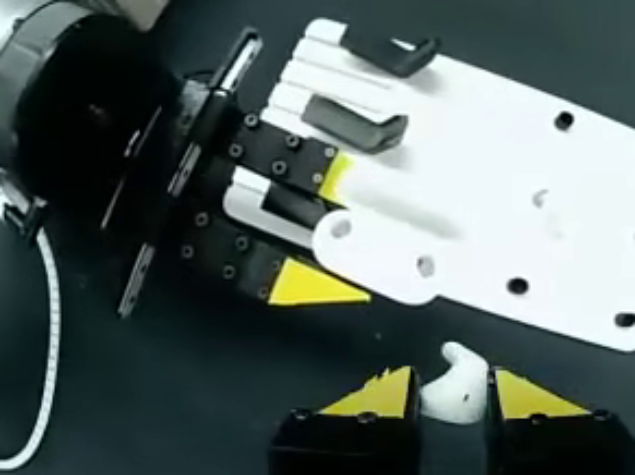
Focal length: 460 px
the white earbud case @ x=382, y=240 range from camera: 7 inches.
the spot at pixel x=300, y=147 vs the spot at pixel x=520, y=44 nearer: The spot at pixel x=300, y=147.
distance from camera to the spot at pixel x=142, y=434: 12 inches.
